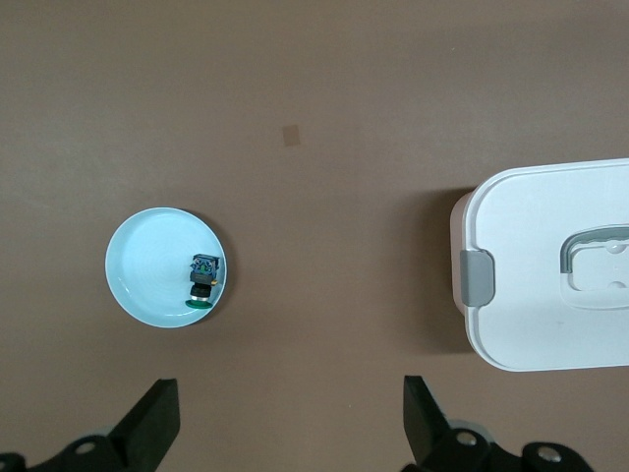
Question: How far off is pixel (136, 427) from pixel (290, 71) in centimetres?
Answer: 53.4

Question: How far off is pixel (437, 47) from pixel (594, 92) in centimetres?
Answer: 23.8

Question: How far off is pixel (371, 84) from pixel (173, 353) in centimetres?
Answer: 51.4

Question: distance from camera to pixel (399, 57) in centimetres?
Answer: 54.9

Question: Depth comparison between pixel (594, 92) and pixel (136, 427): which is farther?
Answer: pixel (594, 92)

